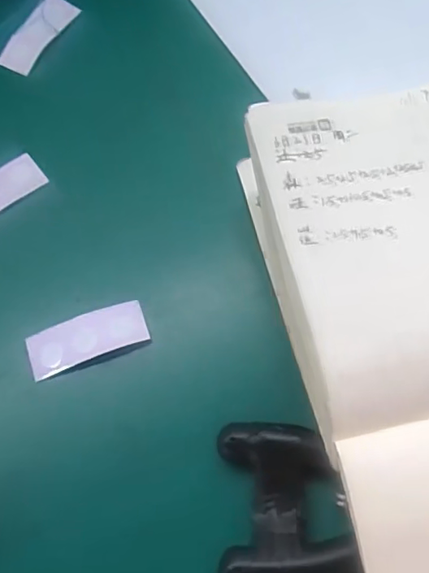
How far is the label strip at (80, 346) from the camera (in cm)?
22.1
